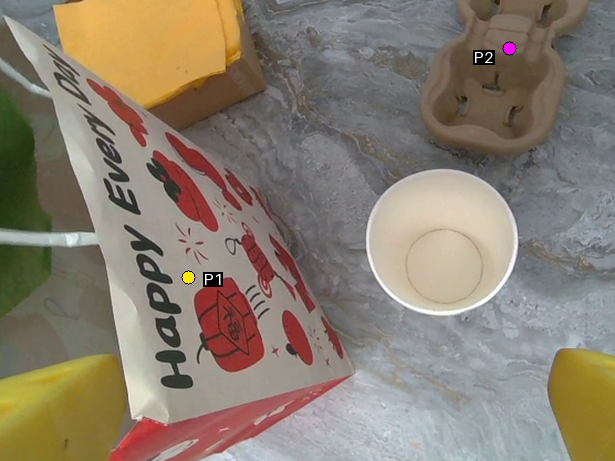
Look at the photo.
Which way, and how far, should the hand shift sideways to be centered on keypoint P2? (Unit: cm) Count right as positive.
14.8
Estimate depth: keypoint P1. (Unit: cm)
19.2
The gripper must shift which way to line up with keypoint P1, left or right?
left
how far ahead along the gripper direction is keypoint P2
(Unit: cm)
31.5
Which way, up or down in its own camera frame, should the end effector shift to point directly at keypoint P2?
up
